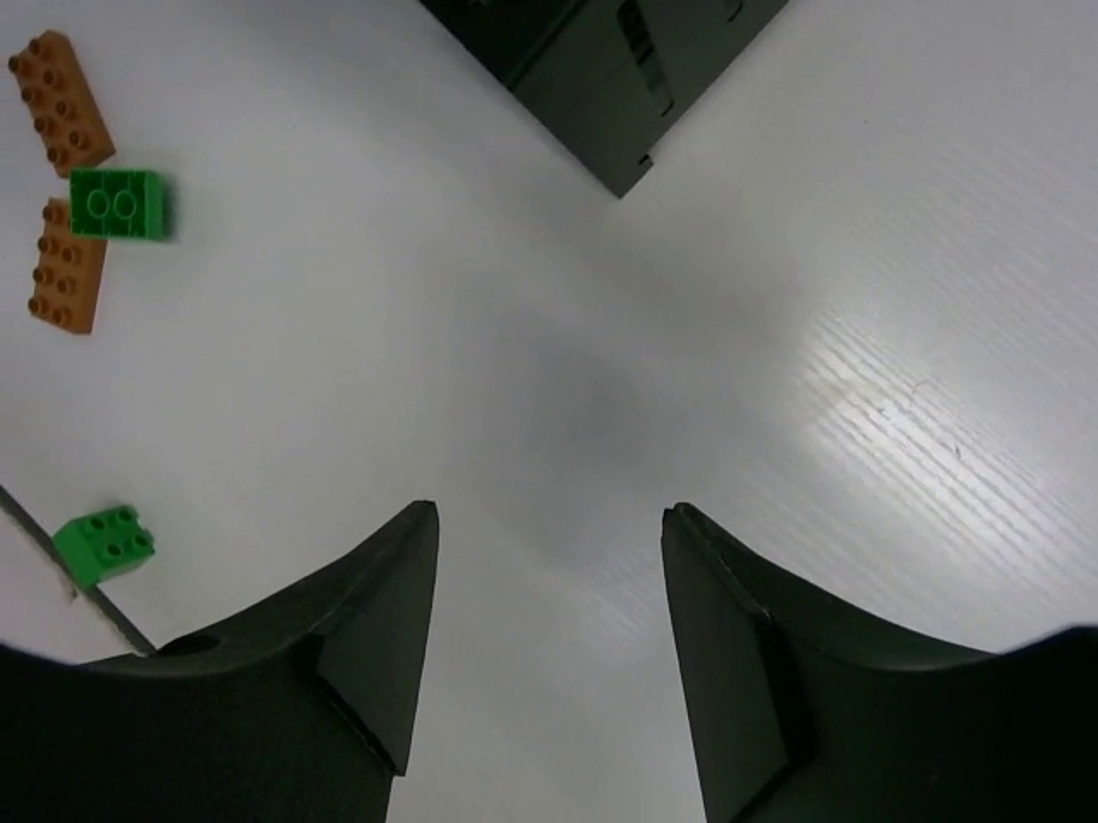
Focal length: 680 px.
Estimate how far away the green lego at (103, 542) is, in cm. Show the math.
Real span ≈ 3.3 cm
Endpoints: (92, 515), (117, 573)
Span in pixels = √((117 - 92)² + (573 - 515)²) = 63 px
Depth = focal length × real span / span in pixels = 680 × 3.3 / 63 = 35.6 cm
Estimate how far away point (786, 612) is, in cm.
8.5
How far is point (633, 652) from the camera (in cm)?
29.3
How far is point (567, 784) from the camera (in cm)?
31.0
